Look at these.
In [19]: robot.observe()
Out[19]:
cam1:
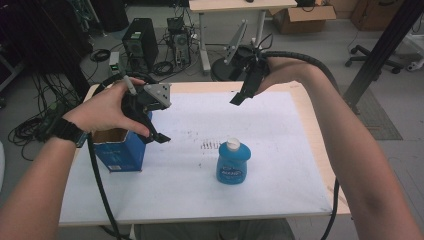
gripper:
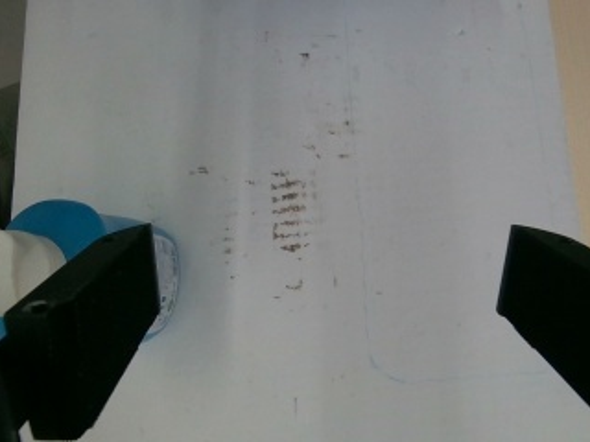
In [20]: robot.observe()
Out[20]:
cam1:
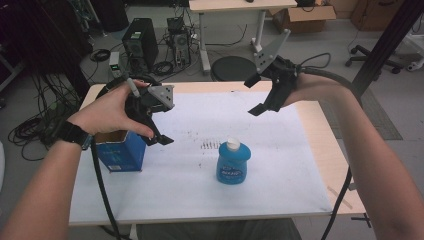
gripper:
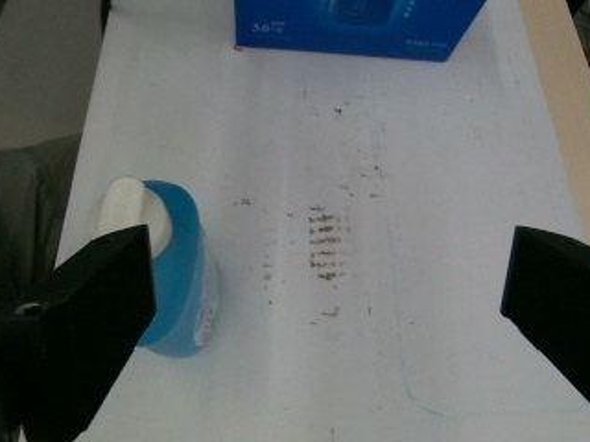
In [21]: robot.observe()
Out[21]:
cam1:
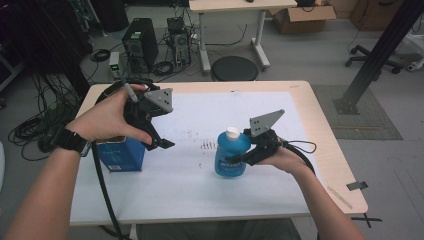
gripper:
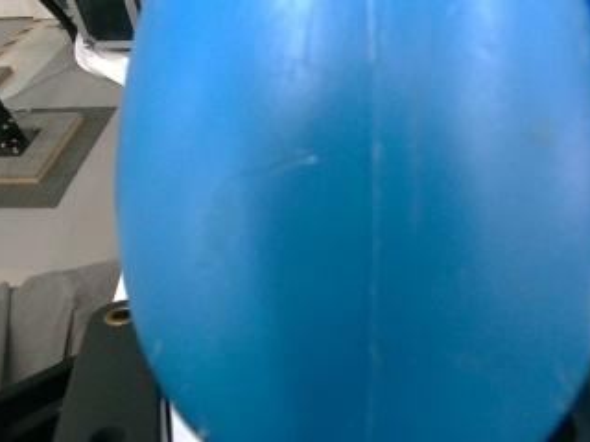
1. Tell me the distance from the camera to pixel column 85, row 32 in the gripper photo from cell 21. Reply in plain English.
Pixel column 85, row 32 in the gripper photo from cell 21 is at a depth of 187 cm.
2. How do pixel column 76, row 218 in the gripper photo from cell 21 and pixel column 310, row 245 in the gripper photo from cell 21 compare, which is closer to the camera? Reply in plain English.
Of pixel column 76, row 218 in the gripper photo from cell 21 and pixel column 310, row 245 in the gripper photo from cell 21, nearest the camera position is pixel column 310, row 245 in the gripper photo from cell 21.
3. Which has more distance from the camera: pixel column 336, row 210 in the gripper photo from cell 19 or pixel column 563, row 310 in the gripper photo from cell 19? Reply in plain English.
Seen from the camera, of pixel column 563, row 310 in the gripper photo from cell 19 and pixel column 336, row 210 in the gripper photo from cell 19 the further one is pixel column 336, row 210 in the gripper photo from cell 19.
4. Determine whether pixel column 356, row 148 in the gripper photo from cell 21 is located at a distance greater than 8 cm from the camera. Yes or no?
No.
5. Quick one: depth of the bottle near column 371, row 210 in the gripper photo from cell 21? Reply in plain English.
The camera's distance to the bottle near column 371, row 210 in the gripper photo from cell 21 comes out to 4 cm.
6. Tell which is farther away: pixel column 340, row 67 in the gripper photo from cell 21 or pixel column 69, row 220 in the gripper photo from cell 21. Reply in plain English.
From the camera's viewpoint, the farther of pixel column 340, row 67 in the gripper photo from cell 21 and pixel column 69, row 220 in the gripper photo from cell 21 is pixel column 69, row 220 in the gripper photo from cell 21.
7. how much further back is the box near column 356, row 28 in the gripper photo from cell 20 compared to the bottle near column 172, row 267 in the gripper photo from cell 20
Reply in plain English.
Along the optical axis, the box near column 356, row 28 in the gripper photo from cell 20 is offset behind the bottle near column 172, row 267 in the gripper photo from cell 20 by 23 cm.
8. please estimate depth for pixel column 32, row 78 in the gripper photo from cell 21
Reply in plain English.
Pixel column 32, row 78 in the gripper photo from cell 21 has a depth from the camera of 190 cm.
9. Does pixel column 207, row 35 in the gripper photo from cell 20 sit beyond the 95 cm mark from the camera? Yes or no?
No.
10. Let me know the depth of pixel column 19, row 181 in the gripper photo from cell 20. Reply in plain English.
The distance between the lens and pixel column 19, row 181 in the gripper photo from cell 20 is 48 cm.
